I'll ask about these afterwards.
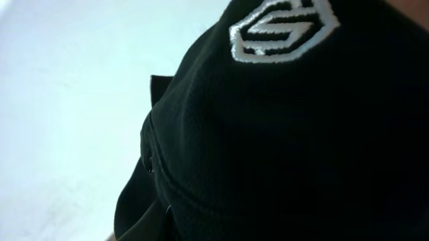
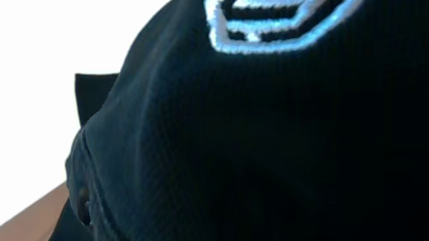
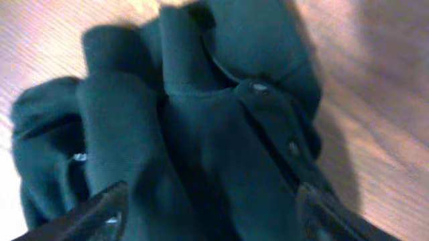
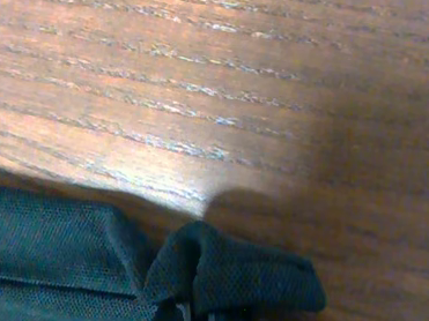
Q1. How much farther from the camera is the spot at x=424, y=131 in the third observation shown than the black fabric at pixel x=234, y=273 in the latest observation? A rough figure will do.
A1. 72 millimetres

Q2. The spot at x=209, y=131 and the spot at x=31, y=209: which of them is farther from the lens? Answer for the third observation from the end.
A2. The spot at x=31, y=209

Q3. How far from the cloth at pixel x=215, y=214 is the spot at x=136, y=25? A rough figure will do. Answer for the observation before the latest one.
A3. 168 millimetres

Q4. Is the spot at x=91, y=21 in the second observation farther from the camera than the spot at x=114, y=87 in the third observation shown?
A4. Yes

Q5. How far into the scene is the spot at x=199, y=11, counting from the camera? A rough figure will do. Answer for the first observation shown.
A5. 343 millimetres

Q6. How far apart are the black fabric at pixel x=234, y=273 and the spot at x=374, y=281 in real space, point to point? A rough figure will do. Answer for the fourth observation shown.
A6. 35 millimetres

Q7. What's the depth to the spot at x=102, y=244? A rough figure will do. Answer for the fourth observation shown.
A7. 101 millimetres

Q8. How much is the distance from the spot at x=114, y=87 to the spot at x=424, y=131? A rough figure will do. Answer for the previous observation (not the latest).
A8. 216 millimetres

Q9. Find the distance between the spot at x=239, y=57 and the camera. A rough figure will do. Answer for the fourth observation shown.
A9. 96 millimetres

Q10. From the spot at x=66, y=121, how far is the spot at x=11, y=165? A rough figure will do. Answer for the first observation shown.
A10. 118 millimetres

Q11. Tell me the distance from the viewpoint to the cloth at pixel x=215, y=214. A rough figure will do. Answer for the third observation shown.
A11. 109 millimetres

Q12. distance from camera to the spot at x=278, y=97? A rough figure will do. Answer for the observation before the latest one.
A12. 135 millimetres

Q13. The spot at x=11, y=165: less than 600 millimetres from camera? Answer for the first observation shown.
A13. Yes

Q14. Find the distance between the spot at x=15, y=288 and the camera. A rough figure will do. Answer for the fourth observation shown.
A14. 108 millimetres

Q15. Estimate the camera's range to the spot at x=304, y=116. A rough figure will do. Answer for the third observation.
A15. 143 millimetres

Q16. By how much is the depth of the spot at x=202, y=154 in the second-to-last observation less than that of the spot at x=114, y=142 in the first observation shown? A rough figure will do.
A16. 284 millimetres

